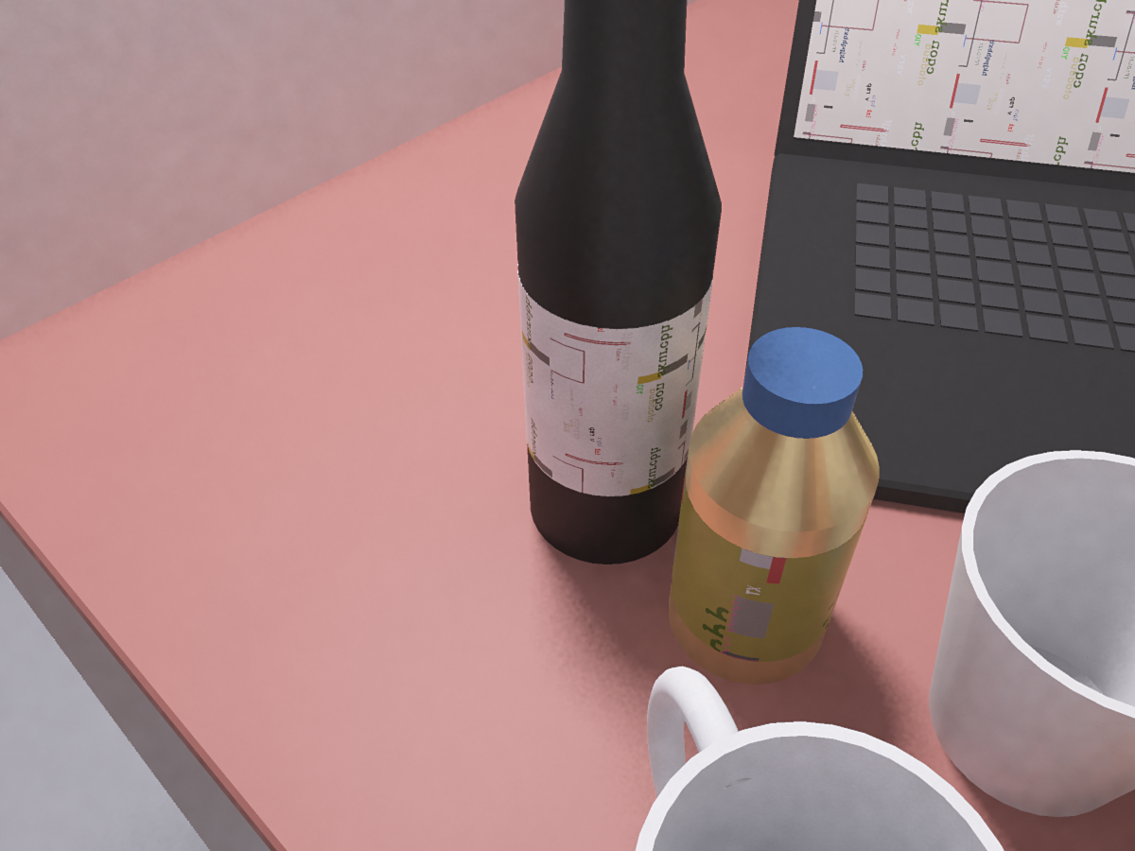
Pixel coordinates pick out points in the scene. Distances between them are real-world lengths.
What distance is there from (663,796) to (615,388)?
0.134 metres

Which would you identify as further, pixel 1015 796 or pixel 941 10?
pixel 941 10

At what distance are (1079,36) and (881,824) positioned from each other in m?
0.441

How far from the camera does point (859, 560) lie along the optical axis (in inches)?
14.13

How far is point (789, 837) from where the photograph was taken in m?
0.233

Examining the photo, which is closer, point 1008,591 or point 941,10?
point 1008,591

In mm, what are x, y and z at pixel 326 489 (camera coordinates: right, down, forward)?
(-96, 25, 384)

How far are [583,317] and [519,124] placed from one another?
345 millimetres

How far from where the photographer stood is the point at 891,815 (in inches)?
8.06

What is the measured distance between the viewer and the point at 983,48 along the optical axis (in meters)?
0.497

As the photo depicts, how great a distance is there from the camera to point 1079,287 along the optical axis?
0.450 metres

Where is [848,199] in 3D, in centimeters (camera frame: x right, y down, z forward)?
(14.7, -11.9, 50.3)

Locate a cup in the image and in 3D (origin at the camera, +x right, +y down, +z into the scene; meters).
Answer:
(1065,613), at (0.164, 0.062, 0.317)

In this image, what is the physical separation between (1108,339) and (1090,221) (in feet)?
0.308

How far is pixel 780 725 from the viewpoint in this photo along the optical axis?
0.197 metres

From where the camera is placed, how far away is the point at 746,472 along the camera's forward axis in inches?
10.37

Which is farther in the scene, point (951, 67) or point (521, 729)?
point (951, 67)

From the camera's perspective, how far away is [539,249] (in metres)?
0.267
